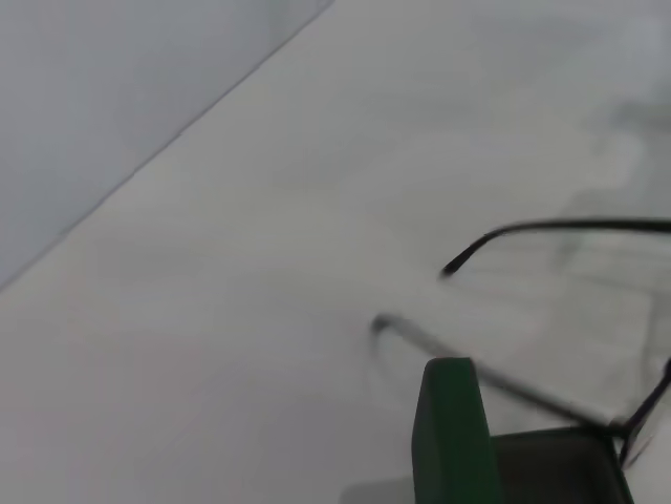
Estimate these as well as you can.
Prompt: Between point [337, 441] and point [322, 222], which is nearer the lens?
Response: Point [337, 441].

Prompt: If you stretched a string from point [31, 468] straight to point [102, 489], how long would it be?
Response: About 0.04 m.

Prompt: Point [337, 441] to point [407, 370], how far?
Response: About 0.05 m.

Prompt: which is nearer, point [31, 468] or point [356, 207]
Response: Point [31, 468].

